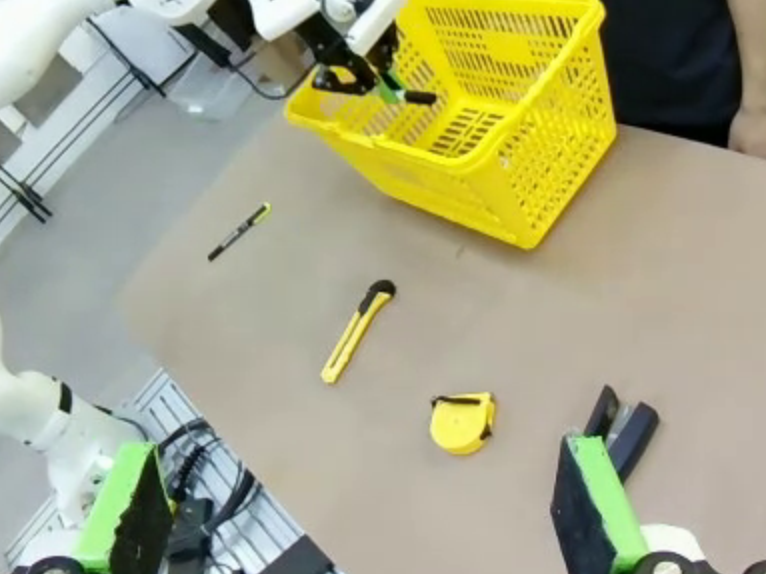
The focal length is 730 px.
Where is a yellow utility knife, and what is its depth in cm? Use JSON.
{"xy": [377, 297], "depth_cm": 86.8}
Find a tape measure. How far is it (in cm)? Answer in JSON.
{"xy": [461, 417], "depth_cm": 68.2}
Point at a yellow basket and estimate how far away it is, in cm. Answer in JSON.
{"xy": [515, 135], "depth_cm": 67.6}
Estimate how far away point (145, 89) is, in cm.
447.4
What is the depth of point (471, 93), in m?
1.006
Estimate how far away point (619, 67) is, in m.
0.937
